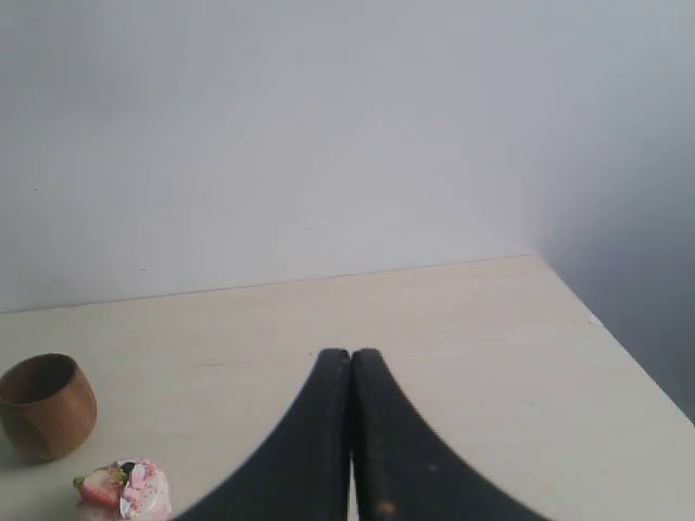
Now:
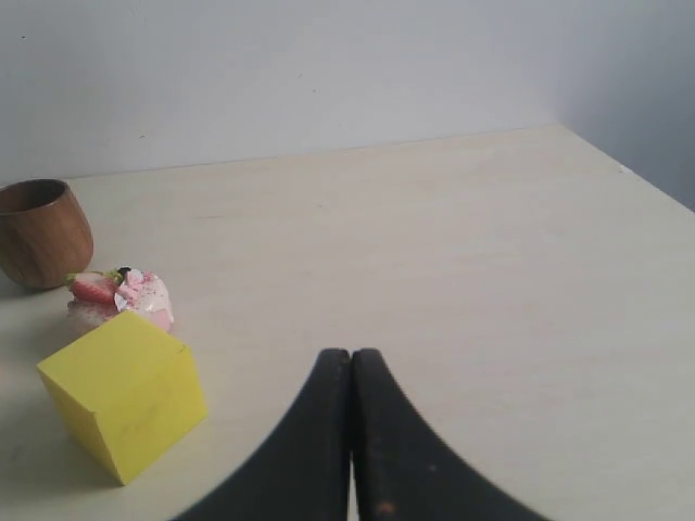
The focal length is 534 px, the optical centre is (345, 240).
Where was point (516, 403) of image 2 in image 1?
out of view
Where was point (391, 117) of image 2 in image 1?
[377, 248]
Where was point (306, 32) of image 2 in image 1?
[300, 182]
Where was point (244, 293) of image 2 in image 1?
hidden
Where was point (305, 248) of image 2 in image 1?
hidden
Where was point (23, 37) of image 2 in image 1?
[31, 190]
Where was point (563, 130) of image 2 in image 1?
[536, 260]
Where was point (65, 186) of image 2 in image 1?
[73, 363]
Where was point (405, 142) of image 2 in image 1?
[390, 269]
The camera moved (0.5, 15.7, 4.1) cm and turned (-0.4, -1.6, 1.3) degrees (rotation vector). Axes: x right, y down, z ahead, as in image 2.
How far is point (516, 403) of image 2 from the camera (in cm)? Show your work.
Match in image 1: out of view, so can't triangulate
Depth ≈ 33.3 cm
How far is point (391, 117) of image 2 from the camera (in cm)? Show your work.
Match in image 1: (377, 248)
Lens distortion: small
Corrected for the turn = (377, 248) rotated by (0.4, 1.6, -1.3) degrees = (392, 243)
Shift in y = 243 − 117 = 126 px
Pixels from centre = 243 − 240 = 3 px
Depth = (focal length × move down − pixels from centre × move ahead) ÷ shift = (534 × 15.7 − 3 × 4.1) ÷ 126 = (8383.8 − 12.3) ÷ 126 = 8371.5 ÷ 126 = 66.4 cm
